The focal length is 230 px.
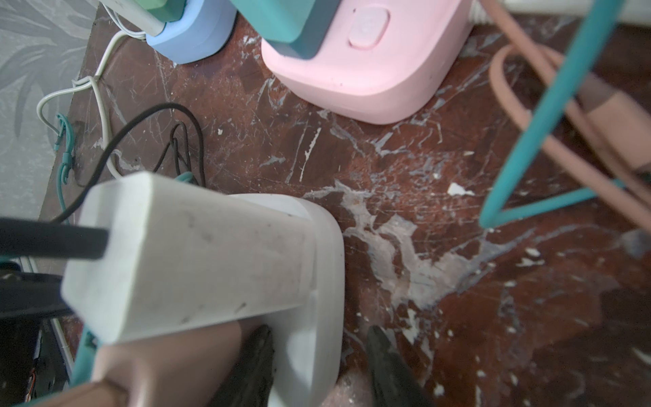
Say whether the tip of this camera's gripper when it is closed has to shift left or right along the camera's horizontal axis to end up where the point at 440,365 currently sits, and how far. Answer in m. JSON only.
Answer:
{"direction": "right", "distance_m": 0.051}

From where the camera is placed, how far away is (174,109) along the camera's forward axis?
0.755 feet

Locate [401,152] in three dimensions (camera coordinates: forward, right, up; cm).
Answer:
(11.1, 4.1, 2.3)

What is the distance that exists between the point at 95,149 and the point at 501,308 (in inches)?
18.84

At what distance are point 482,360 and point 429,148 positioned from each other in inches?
3.21

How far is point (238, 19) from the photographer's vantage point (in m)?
0.20

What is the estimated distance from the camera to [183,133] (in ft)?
0.71

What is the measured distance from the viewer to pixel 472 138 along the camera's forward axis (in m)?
0.10

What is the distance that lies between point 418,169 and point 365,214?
3.2 centimetres

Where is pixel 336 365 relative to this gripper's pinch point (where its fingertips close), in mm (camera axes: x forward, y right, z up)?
(6, 9, -15)

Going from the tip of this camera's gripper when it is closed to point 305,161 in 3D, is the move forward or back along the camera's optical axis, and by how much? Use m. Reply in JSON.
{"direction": "forward", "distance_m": 0.046}

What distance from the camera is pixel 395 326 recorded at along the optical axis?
0.10 metres

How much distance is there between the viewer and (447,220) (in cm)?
9.8

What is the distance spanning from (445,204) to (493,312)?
1.64 inches

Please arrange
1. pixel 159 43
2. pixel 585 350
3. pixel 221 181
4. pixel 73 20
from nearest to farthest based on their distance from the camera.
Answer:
1. pixel 585 350
2. pixel 221 181
3. pixel 159 43
4. pixel 73 20

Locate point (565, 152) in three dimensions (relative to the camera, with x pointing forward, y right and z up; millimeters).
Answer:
(64, 69, 14)

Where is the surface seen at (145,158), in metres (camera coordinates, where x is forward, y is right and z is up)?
(0.248, -0.184, 0.047)

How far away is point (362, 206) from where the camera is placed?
0.386 feet

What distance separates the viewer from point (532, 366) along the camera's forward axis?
0.08 metres

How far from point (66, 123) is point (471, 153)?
59.1 cm

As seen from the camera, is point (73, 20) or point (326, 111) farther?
point (73, 20)

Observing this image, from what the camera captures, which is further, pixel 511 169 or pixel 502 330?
pixel 502 330

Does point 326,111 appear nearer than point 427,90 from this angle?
No

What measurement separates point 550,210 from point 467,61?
6.7 cm

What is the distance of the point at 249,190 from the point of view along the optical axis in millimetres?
161

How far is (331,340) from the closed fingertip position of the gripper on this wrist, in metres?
0.007

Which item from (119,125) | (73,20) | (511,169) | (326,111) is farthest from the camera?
(73,20)
